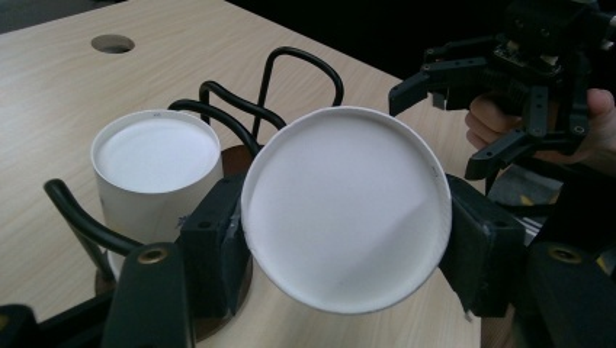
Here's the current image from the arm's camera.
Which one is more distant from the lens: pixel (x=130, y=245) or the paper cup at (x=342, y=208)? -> Pixel (x=130, y=245)
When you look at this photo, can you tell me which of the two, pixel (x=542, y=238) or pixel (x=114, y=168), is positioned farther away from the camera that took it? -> Pixel (x=542, y=238)
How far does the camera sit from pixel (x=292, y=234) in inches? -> 3.2 inches
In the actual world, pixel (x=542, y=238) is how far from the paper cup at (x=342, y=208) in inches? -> 20.8 inches
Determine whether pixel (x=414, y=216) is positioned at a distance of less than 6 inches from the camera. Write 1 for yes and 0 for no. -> 1
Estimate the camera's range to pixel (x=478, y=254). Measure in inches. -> 2.8 inches
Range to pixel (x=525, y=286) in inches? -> 2.7 inches
